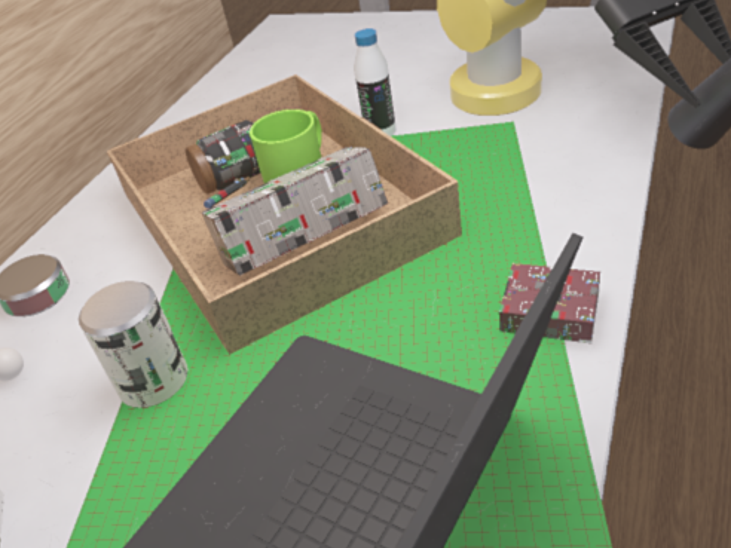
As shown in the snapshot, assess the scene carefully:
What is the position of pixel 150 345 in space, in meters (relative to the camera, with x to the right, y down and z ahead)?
(-0.201, 0.067, 0.669)

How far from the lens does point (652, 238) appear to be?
1913mm

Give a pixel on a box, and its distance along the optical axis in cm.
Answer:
(294, 208), 81.7 cm

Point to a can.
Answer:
(31,285)

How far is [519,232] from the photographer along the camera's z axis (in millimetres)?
834

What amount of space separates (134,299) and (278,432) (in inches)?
7.21

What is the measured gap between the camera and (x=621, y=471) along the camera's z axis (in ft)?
4.653

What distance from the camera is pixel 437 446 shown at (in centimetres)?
61.4

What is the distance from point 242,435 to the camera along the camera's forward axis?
0.653 metres

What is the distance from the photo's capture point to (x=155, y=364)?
681 millimetres

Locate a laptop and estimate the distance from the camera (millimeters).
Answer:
[323, 490], 596 millimeters

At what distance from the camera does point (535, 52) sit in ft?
3.871

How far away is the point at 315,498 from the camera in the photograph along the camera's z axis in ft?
1.943

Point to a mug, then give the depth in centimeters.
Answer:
[286,152], 88.6 centimeters

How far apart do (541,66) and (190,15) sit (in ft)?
2.397

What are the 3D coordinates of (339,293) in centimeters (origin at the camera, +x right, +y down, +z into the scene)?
(-2.9, 2.1, 78.9)
